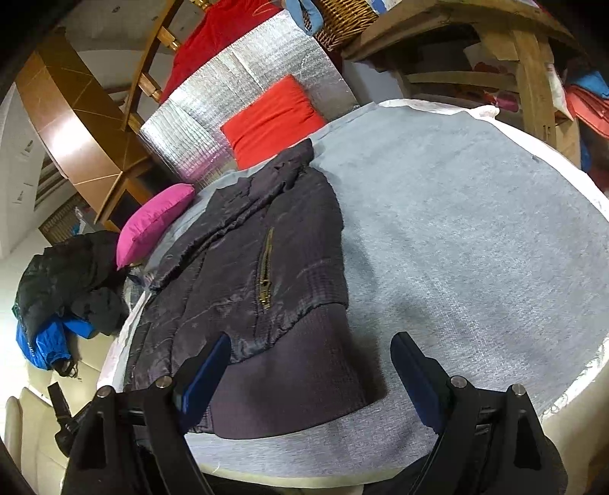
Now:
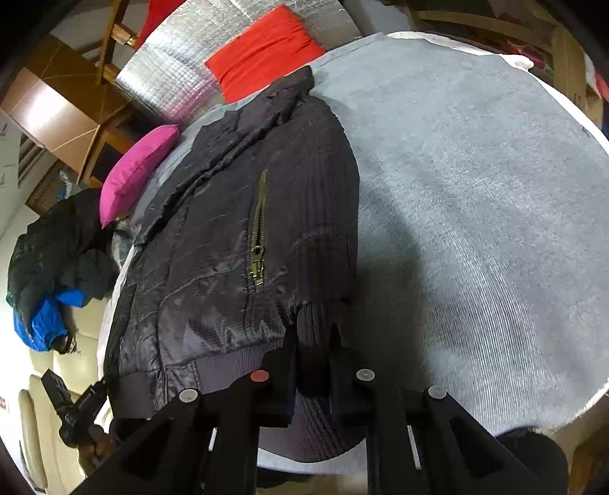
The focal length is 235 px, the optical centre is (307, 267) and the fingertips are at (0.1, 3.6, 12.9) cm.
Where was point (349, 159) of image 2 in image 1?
[338, 217]
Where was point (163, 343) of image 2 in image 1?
[175, 362]
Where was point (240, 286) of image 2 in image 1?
[251, 310]
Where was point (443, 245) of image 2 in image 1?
[396, 273]
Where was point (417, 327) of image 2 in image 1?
[378, 331]
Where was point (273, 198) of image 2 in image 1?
[278, 247]
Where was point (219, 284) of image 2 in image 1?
[232, 310]
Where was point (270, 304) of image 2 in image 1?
[276, 320]
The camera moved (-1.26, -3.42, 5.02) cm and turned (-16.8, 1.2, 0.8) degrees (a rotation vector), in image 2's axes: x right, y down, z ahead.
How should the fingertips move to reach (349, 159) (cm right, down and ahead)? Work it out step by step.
Same point in image 1: (338, 217)
Lens distortion: too large to triangulate
Estimated depth ≈ 17.2 cm
Right of the camera ≈ 3.4 cm
Down from the camera ≈ -8.7 cm
Offset = (right, down, depth) - fingertips = (3.4, -8.7, 17.2) - (0.1, 3.6, 12.9) = (3.3, -12.3, 4.3) cm
Is that point where the fingertips would close? no
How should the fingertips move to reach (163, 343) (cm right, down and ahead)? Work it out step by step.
Same point in image 1: (175, 362)
Lens distortion: too large to triangulate
Estimated depth ≈ 20.1 cm
Right of the camera ≈ -15.0 cm
Down from the camera ≈ 7.9 cm
Offset = (right, down, depth) - fingertips = (-15.0, 7.9, 20.1) - (0.1, 3.6, 12.9) = (-15.1, 4.3, 7.2) cm
Is that point where the fingertips would close? no
